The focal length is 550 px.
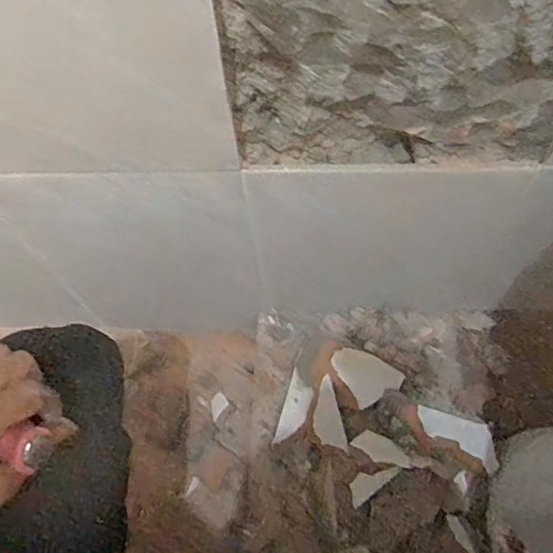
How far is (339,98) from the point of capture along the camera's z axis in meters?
0.417

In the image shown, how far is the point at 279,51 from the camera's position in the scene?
1.241ft

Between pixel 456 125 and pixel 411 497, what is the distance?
0.442 m

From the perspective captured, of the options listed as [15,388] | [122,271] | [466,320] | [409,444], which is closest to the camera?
[15,388]

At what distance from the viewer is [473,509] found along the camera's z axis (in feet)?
2.145

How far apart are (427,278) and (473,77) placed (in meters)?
0.410

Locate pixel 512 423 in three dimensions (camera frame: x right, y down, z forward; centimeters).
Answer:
(28.4, 17.5, 67.3)

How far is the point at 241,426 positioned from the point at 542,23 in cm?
60.4

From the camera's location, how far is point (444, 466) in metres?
0.662

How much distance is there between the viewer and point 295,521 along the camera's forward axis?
665 mm

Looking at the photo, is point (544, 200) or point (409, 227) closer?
point (544, 200)

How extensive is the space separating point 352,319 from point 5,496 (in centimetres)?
46.2

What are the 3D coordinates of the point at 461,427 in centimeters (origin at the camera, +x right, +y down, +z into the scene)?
(21.8, 17.6, 66.2)

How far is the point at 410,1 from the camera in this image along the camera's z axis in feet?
1.072

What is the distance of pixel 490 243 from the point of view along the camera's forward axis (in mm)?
735

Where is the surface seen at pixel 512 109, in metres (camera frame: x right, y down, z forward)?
(0.180, -0.127, 0.411)

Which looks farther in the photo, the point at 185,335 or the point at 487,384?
the point at 185,335

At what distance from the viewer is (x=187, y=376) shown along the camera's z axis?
0.823 m

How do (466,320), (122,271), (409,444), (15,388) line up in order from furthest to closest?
(122,271), (466,320), (409,444), (15,388)

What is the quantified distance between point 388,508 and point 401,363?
172 millimetres

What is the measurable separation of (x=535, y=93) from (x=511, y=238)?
35.9 centimetres

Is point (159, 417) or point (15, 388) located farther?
point (159, 417)

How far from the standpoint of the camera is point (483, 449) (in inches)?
25.58
